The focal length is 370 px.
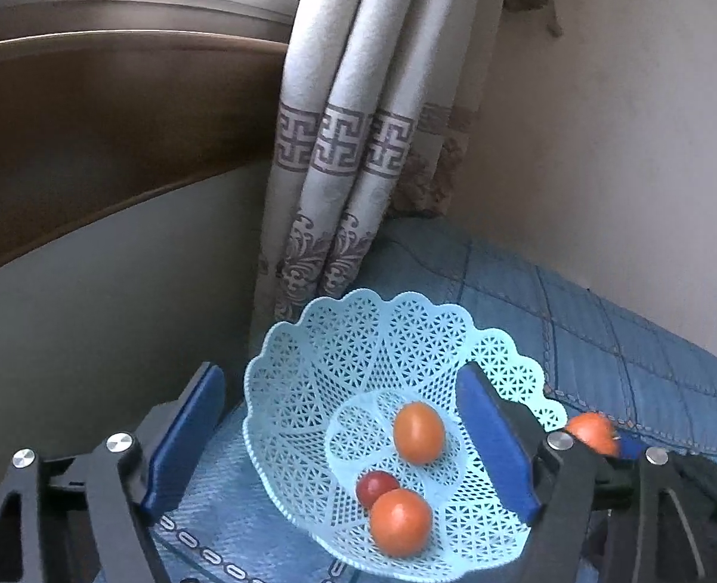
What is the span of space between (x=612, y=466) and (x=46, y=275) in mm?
263

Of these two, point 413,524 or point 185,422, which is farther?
point 413,524

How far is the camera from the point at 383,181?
271 millimetres

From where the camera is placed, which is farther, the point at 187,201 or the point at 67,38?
the point at 187,201

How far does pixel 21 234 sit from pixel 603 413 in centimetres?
50.0

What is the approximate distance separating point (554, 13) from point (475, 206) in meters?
0.701

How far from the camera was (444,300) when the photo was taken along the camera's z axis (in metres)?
0.396

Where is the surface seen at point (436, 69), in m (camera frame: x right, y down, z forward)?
(0.120, -0.326, 0.467)

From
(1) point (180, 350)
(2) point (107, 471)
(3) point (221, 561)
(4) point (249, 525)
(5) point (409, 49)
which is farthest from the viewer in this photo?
(1) point (180, 350)

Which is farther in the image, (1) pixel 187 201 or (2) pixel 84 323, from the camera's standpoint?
(1) pixel 187 201

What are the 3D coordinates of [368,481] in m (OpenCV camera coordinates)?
(0.007, 0.112, 0.197)

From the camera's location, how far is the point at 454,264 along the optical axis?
0.470 metres

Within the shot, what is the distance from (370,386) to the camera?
0.281m

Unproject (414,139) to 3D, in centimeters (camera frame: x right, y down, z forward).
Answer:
(9.2, -24.1, 54.8)

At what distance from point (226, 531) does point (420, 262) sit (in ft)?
1.181

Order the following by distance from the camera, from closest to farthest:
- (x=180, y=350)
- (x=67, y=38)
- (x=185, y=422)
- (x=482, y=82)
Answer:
1. (x=185, y=422)
2. (x=67, y=38)
3. (x=180, y=350)
4. (x=482, y=82)

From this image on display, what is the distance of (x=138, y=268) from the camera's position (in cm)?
23.0

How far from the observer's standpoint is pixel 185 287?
28.6cm

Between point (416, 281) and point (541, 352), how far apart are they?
0.163 metres

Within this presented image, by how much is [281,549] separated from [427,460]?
10.8 cm

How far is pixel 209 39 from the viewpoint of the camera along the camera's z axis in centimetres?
18.8

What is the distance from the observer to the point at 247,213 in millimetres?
329

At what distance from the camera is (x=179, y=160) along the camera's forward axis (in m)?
0.226
